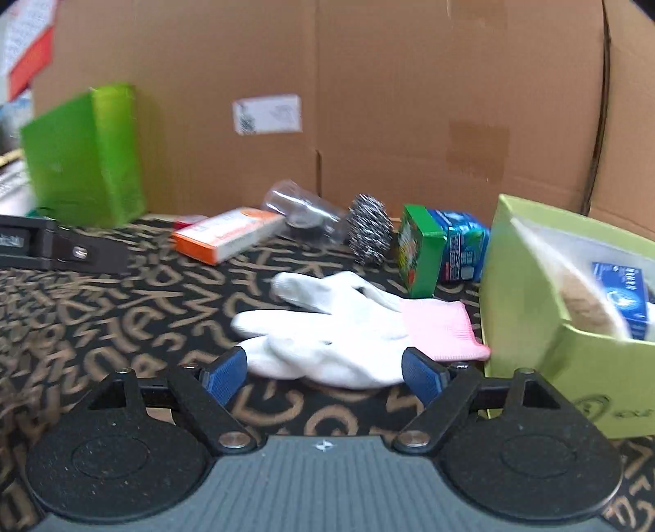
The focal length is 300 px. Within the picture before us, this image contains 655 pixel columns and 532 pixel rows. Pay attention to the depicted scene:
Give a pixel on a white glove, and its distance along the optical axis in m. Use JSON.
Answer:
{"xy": [328, 340], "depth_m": 0.169}

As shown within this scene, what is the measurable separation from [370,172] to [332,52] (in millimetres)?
143

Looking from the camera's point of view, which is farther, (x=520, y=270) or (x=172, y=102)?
(x=172, y=102)

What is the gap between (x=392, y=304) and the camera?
0.729 ft

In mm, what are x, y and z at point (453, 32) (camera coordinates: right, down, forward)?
(128, -250, 212)

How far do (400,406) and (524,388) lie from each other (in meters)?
0.102

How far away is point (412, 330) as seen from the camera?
18.9 centimetres

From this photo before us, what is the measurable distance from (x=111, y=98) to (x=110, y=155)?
0.083 metres

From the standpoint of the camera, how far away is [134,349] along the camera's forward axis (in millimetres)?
188

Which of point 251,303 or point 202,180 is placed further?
point 202,180

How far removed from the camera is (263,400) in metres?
0.165

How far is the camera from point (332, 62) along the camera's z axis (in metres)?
0.259

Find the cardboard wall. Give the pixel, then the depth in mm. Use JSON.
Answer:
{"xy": [369, 103], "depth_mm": 279}

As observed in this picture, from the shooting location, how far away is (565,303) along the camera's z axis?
0.104 metres

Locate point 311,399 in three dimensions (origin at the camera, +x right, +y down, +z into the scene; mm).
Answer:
(-10, 70, 168)

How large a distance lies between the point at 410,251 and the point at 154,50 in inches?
16.28

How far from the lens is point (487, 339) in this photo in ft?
0.643

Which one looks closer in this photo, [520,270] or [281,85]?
[520,270]

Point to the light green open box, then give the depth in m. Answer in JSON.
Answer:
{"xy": [569, 330], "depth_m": 0.091}

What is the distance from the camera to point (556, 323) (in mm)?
98
